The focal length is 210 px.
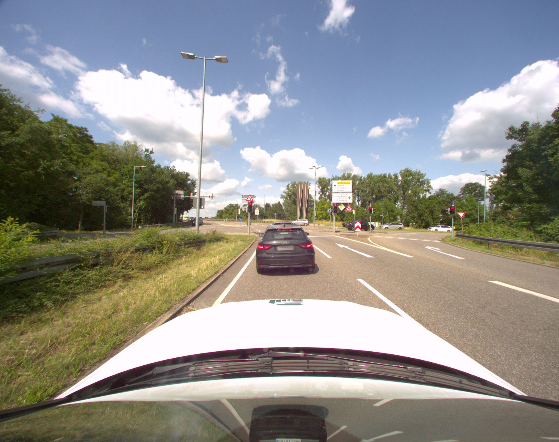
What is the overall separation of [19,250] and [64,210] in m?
27.1

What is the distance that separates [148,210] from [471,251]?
4181 cm

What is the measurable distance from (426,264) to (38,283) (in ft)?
31.4

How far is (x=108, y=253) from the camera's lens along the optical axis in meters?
4.96

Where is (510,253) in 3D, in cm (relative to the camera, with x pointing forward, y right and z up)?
(989, 1073, -155)

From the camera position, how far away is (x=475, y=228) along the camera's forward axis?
51.9 ft

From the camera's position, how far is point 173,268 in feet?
18.9

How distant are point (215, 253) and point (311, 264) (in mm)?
4608

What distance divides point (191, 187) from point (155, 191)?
13.6 meters

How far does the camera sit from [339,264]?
7.00 metres

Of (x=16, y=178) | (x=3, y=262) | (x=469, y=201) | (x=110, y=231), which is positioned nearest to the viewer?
(x=3, y=262)

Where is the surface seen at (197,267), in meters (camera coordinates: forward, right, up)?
(5.97, -2.44, -1.36)

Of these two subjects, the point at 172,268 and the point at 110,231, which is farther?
the point at 110,231

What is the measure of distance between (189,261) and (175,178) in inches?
1627

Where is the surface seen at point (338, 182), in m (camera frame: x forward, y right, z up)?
(23.52, 6.23, 4.11)

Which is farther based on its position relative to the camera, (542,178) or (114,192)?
(114,192)

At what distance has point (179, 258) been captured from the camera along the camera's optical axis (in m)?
7.00

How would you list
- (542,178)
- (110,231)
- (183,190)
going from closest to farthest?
(542,178) < (110,231) < (183,190)

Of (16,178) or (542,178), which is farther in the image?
(542,178)

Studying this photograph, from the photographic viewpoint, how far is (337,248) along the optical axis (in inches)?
439

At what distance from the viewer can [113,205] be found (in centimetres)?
2679

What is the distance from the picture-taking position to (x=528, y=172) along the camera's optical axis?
19.0 meters

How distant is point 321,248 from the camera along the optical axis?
1080cm
